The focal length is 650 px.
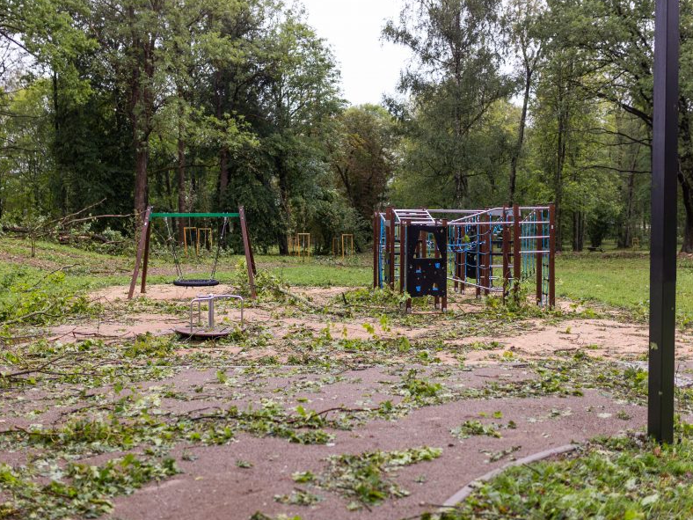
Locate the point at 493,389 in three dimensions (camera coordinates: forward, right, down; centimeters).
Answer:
(519, 116, 102)

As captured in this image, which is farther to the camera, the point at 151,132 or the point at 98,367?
the point at 151,132

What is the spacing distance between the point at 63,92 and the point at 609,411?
25.5 metres

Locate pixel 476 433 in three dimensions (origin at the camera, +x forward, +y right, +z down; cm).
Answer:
(401, 79, 105)

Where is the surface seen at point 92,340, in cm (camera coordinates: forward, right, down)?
(729, -287, 91)

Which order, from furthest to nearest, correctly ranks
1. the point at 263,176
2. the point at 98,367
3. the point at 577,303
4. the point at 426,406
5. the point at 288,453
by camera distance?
the point at 263,176, the point at 577,303, the point at 98,367, the point at 426,406, the point at 288,453

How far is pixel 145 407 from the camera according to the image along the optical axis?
453 centimetres

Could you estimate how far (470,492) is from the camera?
3072mm

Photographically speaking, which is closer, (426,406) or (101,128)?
(426,406)

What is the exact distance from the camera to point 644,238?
157 feet

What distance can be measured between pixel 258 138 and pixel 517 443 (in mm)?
29426

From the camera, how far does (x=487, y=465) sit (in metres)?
3.46

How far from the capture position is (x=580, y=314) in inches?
407

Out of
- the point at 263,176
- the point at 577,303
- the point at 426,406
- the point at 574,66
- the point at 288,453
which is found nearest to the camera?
the point at 288,453

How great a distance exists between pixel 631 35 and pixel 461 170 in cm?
831

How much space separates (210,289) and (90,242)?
35.7 ft

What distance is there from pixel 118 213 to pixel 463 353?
86.3ft

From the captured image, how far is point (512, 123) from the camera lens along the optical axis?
35.8 m

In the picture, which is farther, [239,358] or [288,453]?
[239,358]

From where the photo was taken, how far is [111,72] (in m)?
28.5

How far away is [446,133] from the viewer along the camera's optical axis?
29.0 m

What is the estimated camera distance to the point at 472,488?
3.11m

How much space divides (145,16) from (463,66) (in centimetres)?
1342
